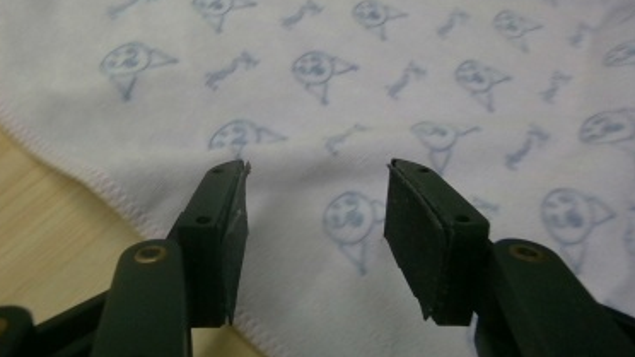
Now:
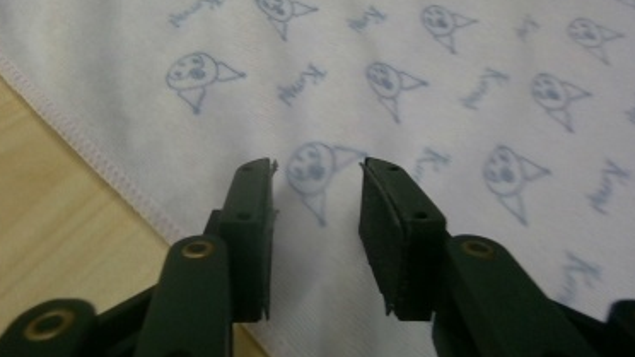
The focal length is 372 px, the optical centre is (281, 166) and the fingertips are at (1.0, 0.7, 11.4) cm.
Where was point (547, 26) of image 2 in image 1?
[474, 18]
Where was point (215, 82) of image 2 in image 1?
[147, 68]
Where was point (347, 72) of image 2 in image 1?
[279, 59]
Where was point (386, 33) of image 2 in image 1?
[321, 24]
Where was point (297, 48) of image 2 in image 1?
[231, 37]
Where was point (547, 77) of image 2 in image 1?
[472, 63]
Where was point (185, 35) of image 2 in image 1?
[121, 26]
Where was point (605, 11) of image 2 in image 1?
[528, 5]
